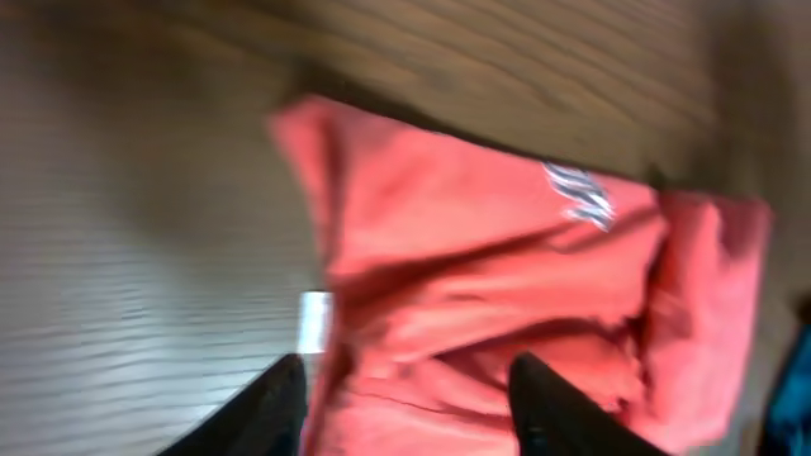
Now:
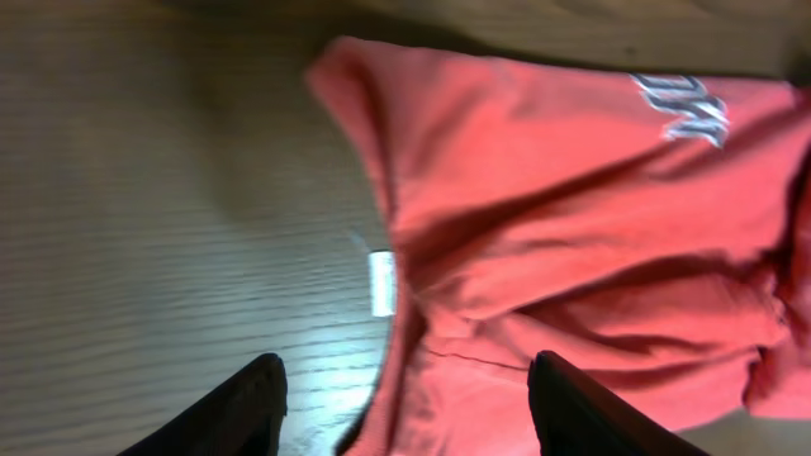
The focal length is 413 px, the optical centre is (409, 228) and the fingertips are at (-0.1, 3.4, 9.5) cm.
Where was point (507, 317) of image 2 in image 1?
[425, 362]
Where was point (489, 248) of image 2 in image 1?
[416, 298]
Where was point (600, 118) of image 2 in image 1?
[516, 195]
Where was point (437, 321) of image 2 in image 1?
[364, 361]
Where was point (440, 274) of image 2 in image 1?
[371, 317]
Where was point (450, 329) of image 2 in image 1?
[374, 370]
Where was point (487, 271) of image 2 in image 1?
[413, 318]
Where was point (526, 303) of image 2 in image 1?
[443, 350]
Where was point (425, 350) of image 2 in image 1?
[346, 389]
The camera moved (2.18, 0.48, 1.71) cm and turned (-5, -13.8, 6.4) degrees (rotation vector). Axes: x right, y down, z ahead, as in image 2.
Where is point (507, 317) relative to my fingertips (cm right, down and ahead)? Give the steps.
In image 1: (425, 362)
Lens distortion: small
Corrected for the turn = (425, 362) rotated by (5, 13.8, -6.4) degrees = (539, 320)
Parallax in x = 539 - 507 = 32 px
Pixels from centre = 539 - 409 = 130 px
Depth = (focal length * move right - pixels from centre * move ahead) / parallax = (413 * 2.18 - 130 * 1.71) / 32 = (900.34 - 222.3) / 32 = 678.04 / 32 = 21.2 cm
Right of the camera = (x - centre x) * depth / focal length = (507 - 409) * 21.2 / 413 = 5.0 cm
Down from the camera = (y - centre y) * depth / focal length = (317 - 228) * 21.2 / 413 = 4.6 cm
Offset = (right, down, depth) - fingertips = (5.0, 4.6, 21.2) - (-0.1, 3.4, 9.5) = (5.1, 1.2, 11.7) cm
Between the fingers? no
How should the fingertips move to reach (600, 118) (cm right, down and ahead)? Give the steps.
In image 1: (516, 195)
Lens distortion: small
Corrected for the turn = (516, 195) rotated by (5, 13.8, -6.4) degrees = (626, 134)
Parallax in x = 626 - 600 = 26 px
Pixels from centre = 626 - 409 = 217 px
Depth = (focal length * move right - pixels from centre * move ahead) / parallax = (413 * 2.18 - 217 * 1.71) / 26 = (900.34 - 371.07) / 26 = 529.27 / 26 = 20.4 cm
Right of the camera = (x - centre x) * depth / focal length = (600 - 409) * 20.4 / 413 = 9.4 cm
Down from the camera = (y - centre y) * depth / focal length = (118 - 228) * 20.4 / 413 = -5.4 cm
Offset = (right, down, depth) - fingertips = (9.4, -5.4, 20.4) - (-0.1, 3.4, 9.5) = (9.5, -8.8, 10.9) cm
Between the fingers? no
